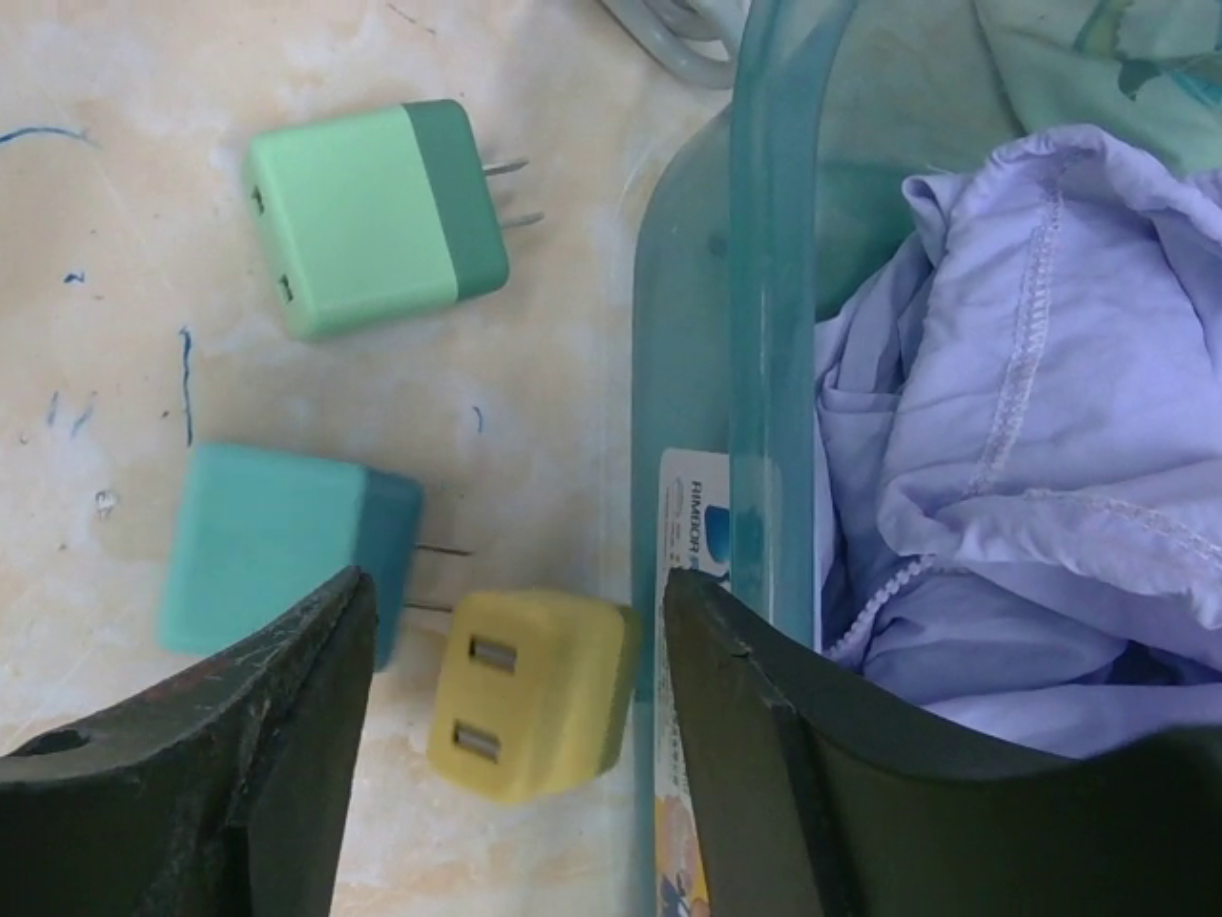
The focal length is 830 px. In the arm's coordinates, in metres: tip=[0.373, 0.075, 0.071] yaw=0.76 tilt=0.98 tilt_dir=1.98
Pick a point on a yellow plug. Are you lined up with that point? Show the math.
Yellow plug: pixel (539, 667)
Spot straight below the gripper: (426, 554)
Offset right in the picture ≈ 0.011 m
Offset up in the picture ≈ -0.020 m
Picture right, in the arm's axes = (cos(yaw), sin(yaw)) = (cos(0.76), sin(0.76)) = (0.725, 0.689)
Picture up, in the arm's axes = (-sin(yaw), cos(yaw)) = (-0.689, 0.725)
Move = offset right × picture right + offset up × picture up = 0.011 × (0.725, 0.689) + (-0.020) × (-0.689, 0.725) = (0.022, -0.007) m
Goal = tip + move = (0.373, 0.075) + (0.022, -0.007) = (0.395, 0.068) m
Distance to move = √(0.022² + (-0.007)²) = 0.023 m
Lined up (within 0.02 m)? 0.023 ≥ 0.02, so no
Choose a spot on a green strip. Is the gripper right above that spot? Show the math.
Green strip: pixel (438, 119)
Spot straight below the gripper: (426, 554)
Offset right in the picture ≈ -0.009 m
Offset up in the picture ≈ 0.092 m
Picture right, in the arm's axes = (cos(yaw), sin(yaw)) = (cos(0.76), sin(0.76)) = (0.725, 0.689)
Picture up, in the arm's axes = (-sin(yaw), cos(yaw)) = (-0.689, 0.725)
Move = offset right × picture right + offset up × picture up = -0.009 × (0.725, 0.689) + 0.092 × (-0.689, 0.725) = (-0.070, 0.060) m
Goal = tip + move = (0.373, 0.075) + (-0.070, 0.060) = (0.303, 0.135) m
Distance to move = √((-0.070)² + 0.060²) = 0.092 m
Lined up (within 0.02 m)? 0.092 ≥ 0.02, so no
